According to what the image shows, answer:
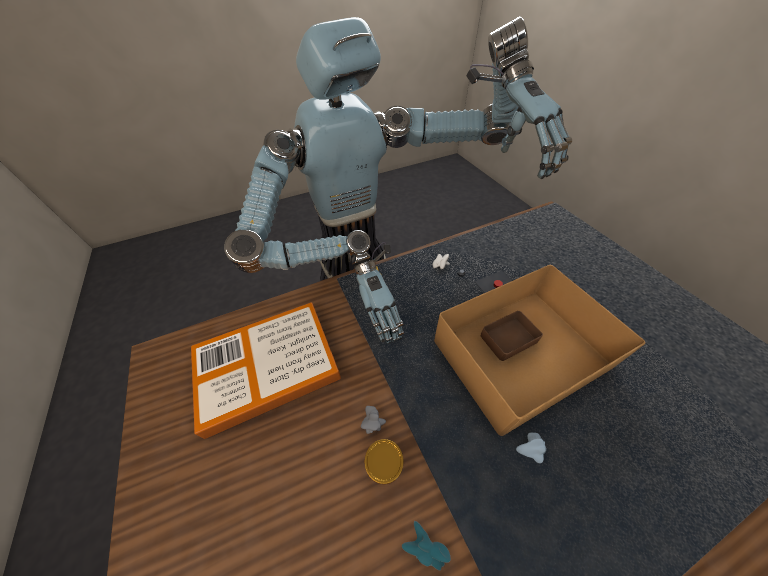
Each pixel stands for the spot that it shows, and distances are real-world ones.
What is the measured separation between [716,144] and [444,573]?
6.832ft

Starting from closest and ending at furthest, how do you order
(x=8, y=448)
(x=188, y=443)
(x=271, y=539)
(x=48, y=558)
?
(x=271, y=539)
(x=188, y=443)
(x=48, y=558)
(x=8, y=448)

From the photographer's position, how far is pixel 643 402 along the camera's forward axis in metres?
0.749

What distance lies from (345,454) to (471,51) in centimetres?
311.4

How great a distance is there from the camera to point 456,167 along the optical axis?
2.967 meters

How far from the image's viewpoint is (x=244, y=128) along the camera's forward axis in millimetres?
2173

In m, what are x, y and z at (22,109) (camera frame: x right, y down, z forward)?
(-2.046, -1.010, 1.655)

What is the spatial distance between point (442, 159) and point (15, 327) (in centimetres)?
333.9

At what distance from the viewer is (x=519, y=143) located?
239.4 centimetres

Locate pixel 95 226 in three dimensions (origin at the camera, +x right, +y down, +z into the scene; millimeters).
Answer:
(-2172, -463, 2202)

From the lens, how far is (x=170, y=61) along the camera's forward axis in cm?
177.2

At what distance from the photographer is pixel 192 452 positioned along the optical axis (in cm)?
70.6

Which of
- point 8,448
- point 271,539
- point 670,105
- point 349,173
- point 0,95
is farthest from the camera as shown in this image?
point 0,95

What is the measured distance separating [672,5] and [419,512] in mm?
2324

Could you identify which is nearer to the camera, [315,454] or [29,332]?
[315,454]

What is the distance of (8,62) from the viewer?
5.003ft

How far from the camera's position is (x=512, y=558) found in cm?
56.8

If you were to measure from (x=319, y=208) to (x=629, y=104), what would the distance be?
6.142 ft

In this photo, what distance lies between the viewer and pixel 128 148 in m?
1.970

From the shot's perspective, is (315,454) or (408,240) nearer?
(315,454)

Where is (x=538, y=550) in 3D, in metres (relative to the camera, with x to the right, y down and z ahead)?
(0.303, 0.515, 0.574)

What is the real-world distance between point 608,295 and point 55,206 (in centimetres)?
324.3

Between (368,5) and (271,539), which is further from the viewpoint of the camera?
(368,5)
